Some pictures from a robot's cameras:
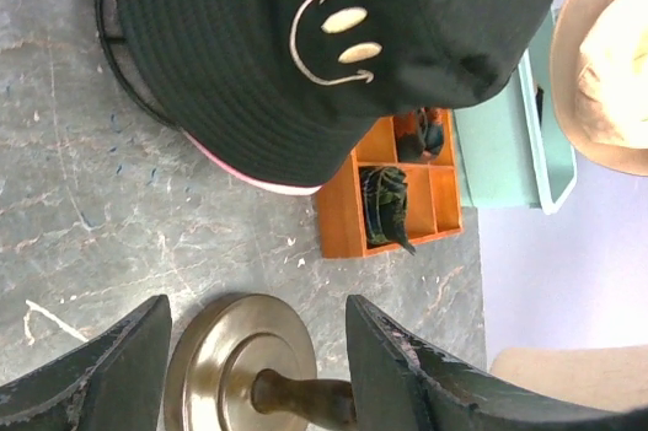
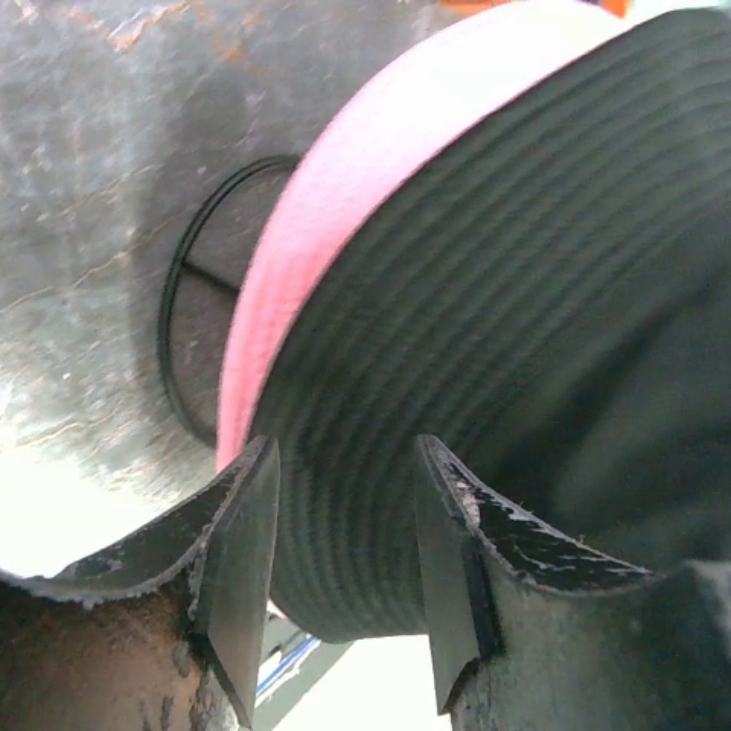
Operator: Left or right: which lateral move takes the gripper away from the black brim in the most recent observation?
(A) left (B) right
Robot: (A)
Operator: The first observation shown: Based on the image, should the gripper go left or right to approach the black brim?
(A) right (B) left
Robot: (B)
